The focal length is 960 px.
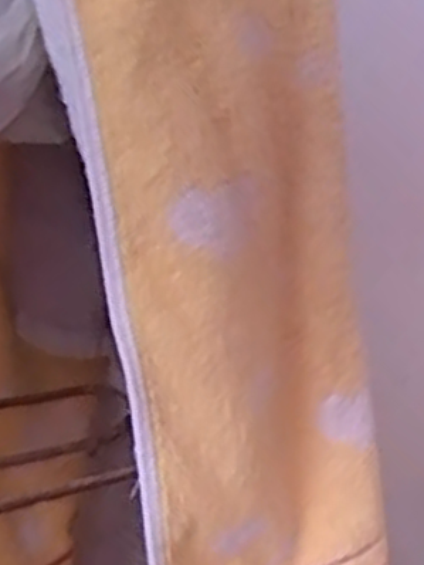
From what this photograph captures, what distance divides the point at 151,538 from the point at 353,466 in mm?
118

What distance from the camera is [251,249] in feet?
1.21

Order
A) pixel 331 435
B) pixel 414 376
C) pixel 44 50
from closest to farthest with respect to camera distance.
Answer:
pixel 44 50 < pixel 331 435 < pixel 414 376

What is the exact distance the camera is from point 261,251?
14.80 inches

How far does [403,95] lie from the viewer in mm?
692

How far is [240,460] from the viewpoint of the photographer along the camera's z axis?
0.36 meters

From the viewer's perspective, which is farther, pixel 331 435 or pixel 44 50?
pixel 331 435

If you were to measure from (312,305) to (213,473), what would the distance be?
3.59 inches

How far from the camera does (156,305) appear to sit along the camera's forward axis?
33.7 centimetres

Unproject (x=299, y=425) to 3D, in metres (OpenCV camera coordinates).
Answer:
(0.038, 0.061, 0.410)

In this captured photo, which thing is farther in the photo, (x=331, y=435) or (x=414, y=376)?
(x=414, y=376)

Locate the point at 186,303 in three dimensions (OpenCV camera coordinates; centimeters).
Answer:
(-0.9, 0.7, 34.1)

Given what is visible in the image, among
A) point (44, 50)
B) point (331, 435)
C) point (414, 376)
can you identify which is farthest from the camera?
point (414, 376)

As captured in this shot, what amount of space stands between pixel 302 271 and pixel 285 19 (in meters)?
0.10

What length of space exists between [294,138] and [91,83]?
0.11 m

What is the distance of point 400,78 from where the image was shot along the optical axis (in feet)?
2.25

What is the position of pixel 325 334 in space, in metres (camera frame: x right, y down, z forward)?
(0.049, 0.023, 0.417)

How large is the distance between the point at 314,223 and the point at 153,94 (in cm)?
11.3

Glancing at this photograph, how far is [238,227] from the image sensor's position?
0.36 meters

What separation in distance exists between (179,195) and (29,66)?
0.06 metres

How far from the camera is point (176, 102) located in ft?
1.08

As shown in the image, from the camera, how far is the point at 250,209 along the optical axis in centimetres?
36.5
